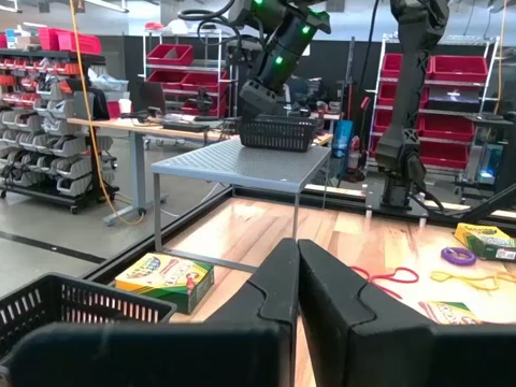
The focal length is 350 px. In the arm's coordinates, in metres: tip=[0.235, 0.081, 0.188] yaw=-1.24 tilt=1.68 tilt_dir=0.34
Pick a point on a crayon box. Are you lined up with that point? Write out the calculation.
Crayon box: pixel (165, 282)
Going straight down, the gripper lands: below the picture
Offset right in the picture ~ -0.125 m
Offset up in the picture ~ 0.265 m
Picture right, in the arm's axes = (cos(yaw), sin(yaw)) = (cos(-1.24), sin(-1.24)) = (0.325, -0.946)
Picture up, in the arm's axes = (-sin(yaw), cos(yaw)) = (0.946, 0.325)
Move = offset right * picture right + offset up * picture up = -0.125 * (0.325, -0.946) + 0.265 * (0.946, 0.325) = (0.210, 0.204) m
New position = tip + move = (0.235, 0.081) + (0.210, 0.204) = (0.445, 0.285) m
Length of the move = sqrt(0.210**2 + 0.204**2) = 0.293 m
Lined up (within 0.02 m)? 0.293 >= 0.02, so no
